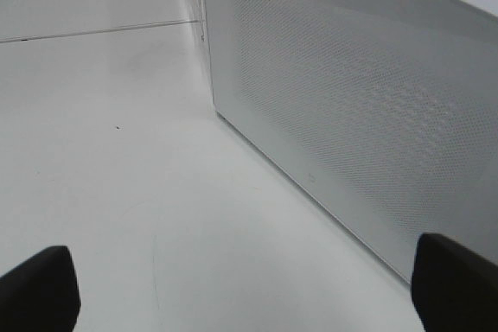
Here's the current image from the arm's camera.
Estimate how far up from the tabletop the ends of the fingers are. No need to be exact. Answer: Roughly 258 millimetres
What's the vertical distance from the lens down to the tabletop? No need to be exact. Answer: Roughly 370 millimetres
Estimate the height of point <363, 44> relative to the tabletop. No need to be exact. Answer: Roughly 211 millimetres
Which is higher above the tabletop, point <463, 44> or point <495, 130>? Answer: Point <463, 44>
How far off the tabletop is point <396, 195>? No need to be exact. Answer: Roughly 107 millimetres
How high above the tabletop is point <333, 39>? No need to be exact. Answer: Roughly 201 millimetres
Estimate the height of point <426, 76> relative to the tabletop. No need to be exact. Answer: Roughly 214 millimetres
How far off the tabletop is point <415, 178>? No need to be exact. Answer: Roughly 137 millimetres
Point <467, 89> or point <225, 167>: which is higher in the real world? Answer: Point <467, 89>
